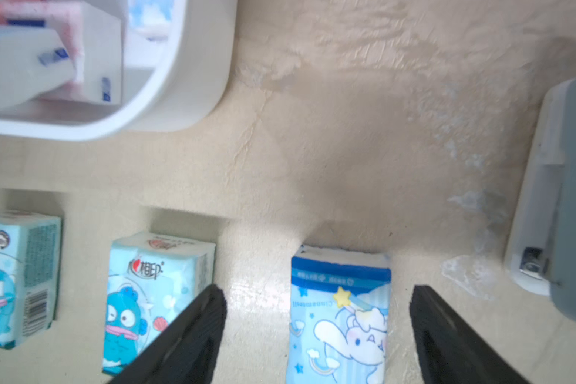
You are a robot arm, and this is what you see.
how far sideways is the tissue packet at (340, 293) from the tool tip Right 1.1 cm
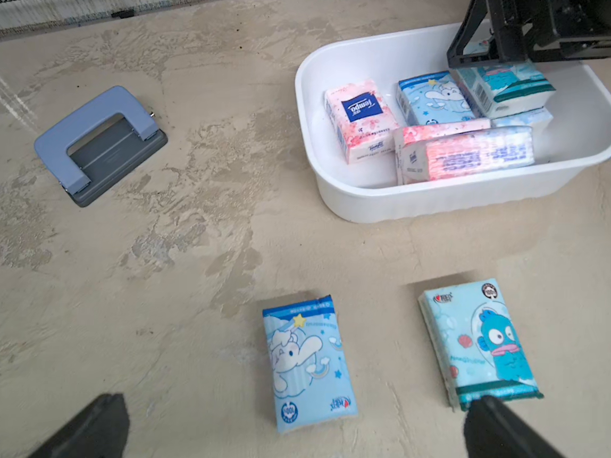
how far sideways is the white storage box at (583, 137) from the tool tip Right 23.1 cm
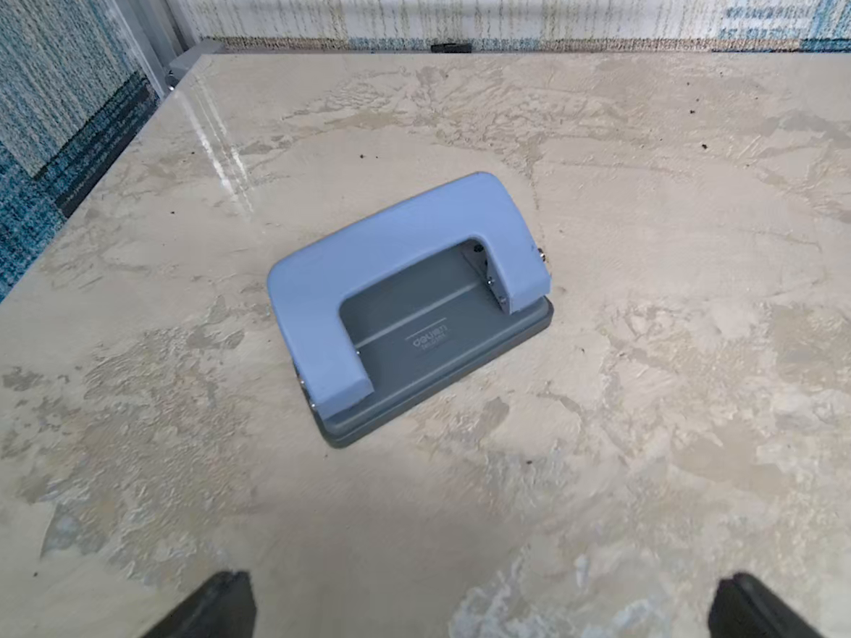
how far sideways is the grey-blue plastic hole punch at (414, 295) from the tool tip Left 3.0 cm
